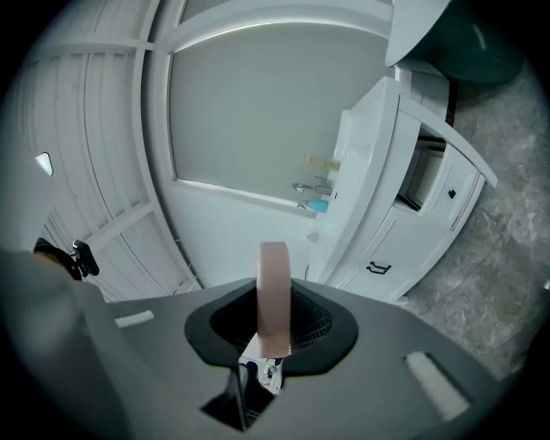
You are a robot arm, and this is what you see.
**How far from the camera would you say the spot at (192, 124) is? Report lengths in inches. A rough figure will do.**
38 inches

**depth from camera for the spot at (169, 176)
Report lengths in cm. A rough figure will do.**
128 centimetres

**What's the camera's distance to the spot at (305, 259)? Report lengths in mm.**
1251 millimetres

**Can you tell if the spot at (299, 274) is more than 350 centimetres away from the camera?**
no

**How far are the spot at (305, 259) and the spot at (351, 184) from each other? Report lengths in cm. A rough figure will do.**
96 centimetres

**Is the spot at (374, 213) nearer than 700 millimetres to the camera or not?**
yes

